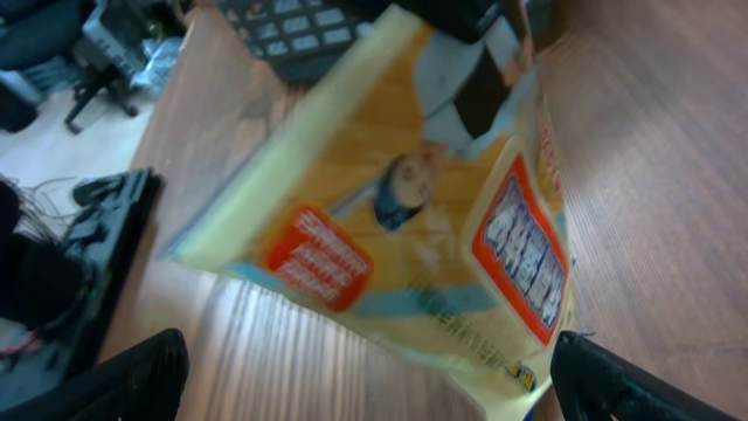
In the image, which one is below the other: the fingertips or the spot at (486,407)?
The spot at (486,407) appears below the fingertips in the image.
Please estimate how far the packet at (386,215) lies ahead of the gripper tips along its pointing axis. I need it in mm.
The packet at (386,215) is 20 millimetres ahead.
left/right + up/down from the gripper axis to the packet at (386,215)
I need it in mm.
Shift 4 millimetres to the right and 28 millimetres up.
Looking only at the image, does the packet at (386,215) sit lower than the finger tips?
No.
